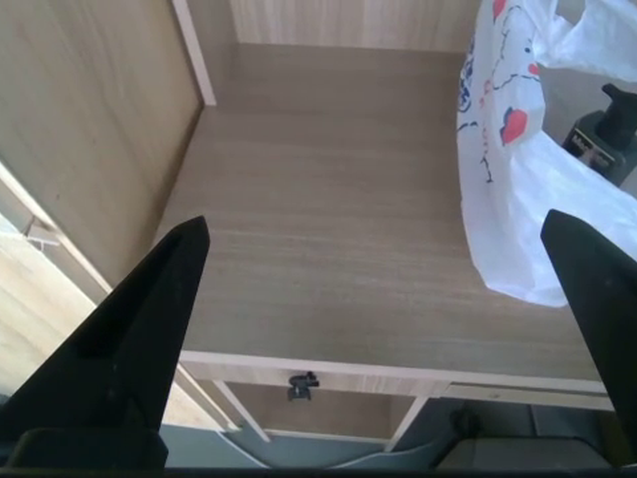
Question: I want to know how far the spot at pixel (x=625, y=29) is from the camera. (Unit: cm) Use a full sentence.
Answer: From the lens, the spot at pixel (x=625, y=29) is about 39.5 centimeters away.

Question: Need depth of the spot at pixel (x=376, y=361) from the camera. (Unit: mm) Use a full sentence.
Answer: The spot at pixel (x=376, y=361) lies at roughly 370 millimeters from the camera.

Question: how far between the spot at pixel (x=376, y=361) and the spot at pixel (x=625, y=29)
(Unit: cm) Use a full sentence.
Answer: The estimated distance from the spot at pixel (x=625, y=29) to the spot at pixel (x=376, y=361) is 37.6 centimeters.

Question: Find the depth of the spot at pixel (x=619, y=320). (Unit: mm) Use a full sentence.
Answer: The spot at pixel (x=619, y=320) appears at a camera distance of 93 millimeters.

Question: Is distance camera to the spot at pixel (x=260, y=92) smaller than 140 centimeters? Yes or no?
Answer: yes

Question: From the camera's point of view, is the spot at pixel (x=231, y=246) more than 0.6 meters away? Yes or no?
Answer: no

